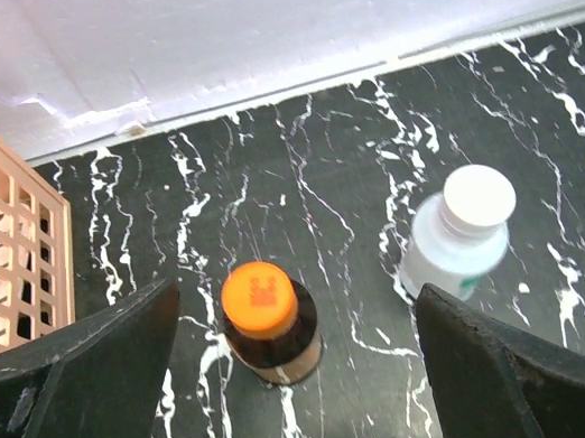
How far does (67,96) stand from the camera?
34.1 cm

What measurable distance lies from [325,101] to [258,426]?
238 mm

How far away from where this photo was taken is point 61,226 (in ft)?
1.000

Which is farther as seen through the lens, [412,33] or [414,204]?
[412,33]

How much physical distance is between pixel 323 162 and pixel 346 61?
10.1cm

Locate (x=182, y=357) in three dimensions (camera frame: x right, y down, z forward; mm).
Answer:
(-66, 84, 262)

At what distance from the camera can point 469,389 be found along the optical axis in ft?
0.329

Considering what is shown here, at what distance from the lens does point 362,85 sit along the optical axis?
0.352 metres

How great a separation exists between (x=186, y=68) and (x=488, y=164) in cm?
23.5

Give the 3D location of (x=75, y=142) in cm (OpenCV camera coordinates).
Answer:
(-17.2, -6.0, 35.2)

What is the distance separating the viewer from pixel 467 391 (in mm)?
101

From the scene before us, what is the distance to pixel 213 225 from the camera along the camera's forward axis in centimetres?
30.4

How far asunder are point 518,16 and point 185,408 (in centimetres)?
39.4

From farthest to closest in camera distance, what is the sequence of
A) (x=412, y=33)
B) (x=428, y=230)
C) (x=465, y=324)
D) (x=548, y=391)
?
(x=412, y=33)
(x=428, y=230)
(x=465, y=324)
(x=548, y=391)

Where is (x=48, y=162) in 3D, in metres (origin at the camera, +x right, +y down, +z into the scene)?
(-0.190, -0.044, 0.346)

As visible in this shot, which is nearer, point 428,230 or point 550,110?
point 428,230

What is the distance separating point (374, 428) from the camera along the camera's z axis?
233mm

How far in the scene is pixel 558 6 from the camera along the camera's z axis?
37.1 centimetres

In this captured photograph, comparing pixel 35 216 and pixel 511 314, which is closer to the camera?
pixel 511 314

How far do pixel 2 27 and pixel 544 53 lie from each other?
39.1 centimetres

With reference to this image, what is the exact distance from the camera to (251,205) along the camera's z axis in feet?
1.013

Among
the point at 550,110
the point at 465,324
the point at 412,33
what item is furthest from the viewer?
the point at 412,33

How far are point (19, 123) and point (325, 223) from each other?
0.249 meters
